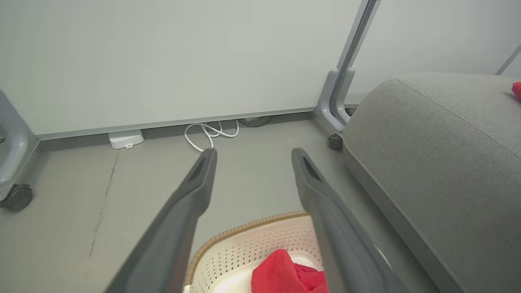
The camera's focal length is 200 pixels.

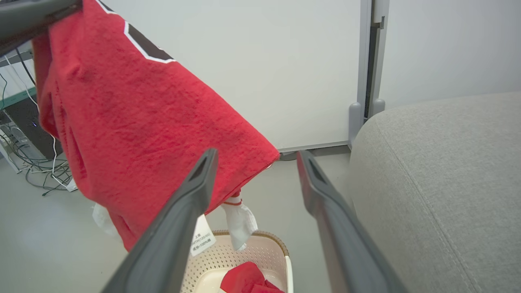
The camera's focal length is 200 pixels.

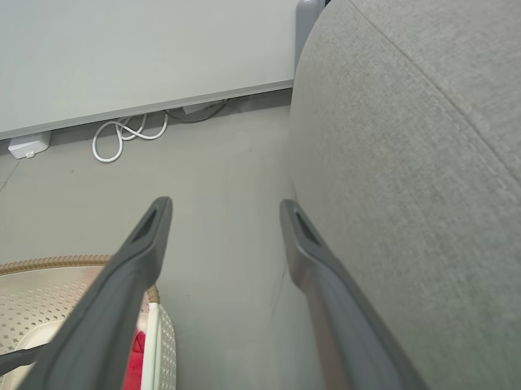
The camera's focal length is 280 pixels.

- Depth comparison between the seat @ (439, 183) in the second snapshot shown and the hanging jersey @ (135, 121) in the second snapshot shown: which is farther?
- the seat
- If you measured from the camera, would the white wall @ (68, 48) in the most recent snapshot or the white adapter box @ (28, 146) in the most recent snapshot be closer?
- the white wall
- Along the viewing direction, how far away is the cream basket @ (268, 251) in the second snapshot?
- roughly 18.5 inches
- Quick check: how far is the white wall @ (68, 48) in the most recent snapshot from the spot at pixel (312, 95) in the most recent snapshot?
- roughly 20.1 inches
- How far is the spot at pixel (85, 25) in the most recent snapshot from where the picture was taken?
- roughly 17.9 inches
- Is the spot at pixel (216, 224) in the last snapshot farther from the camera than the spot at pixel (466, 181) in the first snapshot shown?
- yes
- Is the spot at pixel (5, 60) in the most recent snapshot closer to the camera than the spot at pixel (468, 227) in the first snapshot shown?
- no
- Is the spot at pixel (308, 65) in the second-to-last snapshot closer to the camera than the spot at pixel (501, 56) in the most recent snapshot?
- no
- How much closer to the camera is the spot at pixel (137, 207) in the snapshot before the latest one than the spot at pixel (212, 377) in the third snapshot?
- 7.7 inches
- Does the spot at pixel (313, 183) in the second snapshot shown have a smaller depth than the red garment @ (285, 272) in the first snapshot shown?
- yes
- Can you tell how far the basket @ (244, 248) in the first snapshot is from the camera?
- roughly 14.1 inches
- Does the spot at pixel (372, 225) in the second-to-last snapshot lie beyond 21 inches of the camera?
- no
